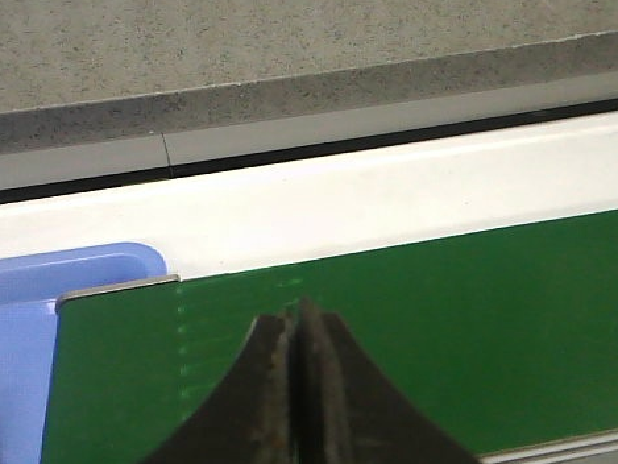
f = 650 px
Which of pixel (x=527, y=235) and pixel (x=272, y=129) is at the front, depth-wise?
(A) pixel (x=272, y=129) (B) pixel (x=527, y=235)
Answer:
(B) pixel (x=527, y=235)
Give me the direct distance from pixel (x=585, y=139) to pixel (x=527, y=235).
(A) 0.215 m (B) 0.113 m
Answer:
(A) 0.215 m
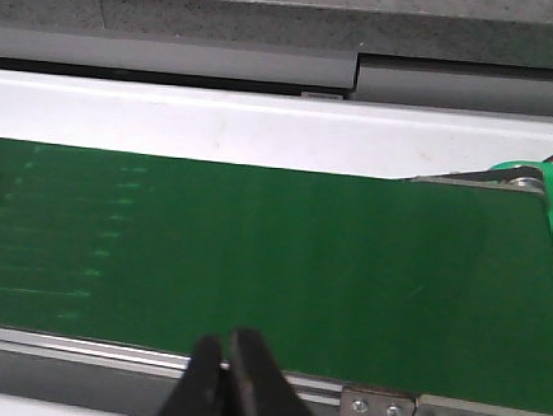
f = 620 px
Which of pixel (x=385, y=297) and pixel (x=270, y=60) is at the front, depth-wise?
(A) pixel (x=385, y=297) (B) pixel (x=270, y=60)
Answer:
(A) pixel (x=385, y=297)
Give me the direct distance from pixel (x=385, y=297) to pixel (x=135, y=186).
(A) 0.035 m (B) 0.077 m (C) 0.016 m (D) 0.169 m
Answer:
(D) 0.169 m
